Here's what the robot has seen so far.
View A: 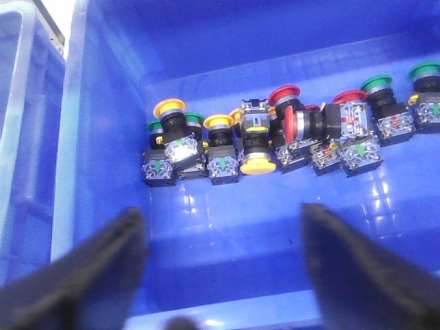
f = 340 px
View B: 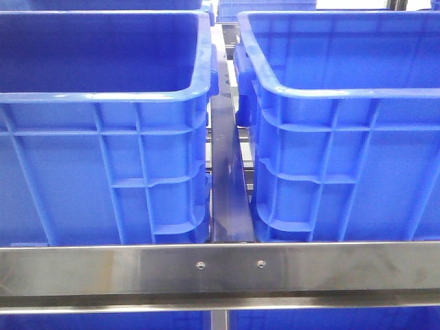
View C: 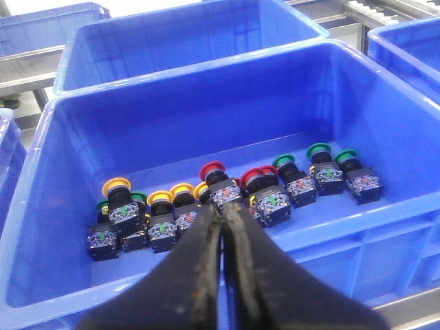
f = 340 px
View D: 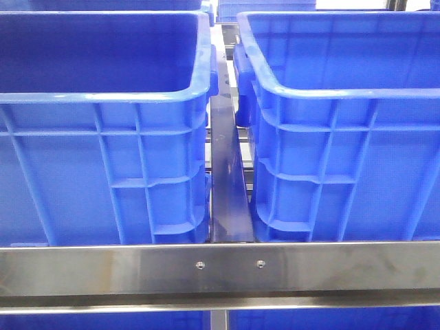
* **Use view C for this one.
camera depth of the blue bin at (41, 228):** 32.4cm
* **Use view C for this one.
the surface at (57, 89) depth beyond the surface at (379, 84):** 7.0cm
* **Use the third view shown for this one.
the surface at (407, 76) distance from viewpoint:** 44.3cm
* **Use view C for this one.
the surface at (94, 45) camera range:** 73.2cm
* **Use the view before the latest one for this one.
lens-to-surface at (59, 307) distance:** 22.8cm
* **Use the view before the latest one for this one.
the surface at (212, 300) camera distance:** 8.0cm
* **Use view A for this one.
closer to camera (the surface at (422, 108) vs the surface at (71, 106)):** the surface at (71, 106)
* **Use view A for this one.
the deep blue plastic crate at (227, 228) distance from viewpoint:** 38.2cm
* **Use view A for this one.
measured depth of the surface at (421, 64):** 39.0cm
